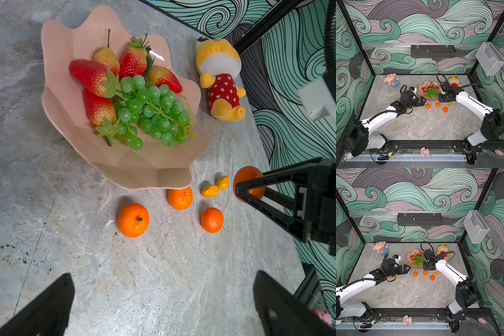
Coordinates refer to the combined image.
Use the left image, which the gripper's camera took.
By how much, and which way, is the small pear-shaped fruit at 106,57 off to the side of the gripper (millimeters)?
left by 75
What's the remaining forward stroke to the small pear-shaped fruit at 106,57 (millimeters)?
235
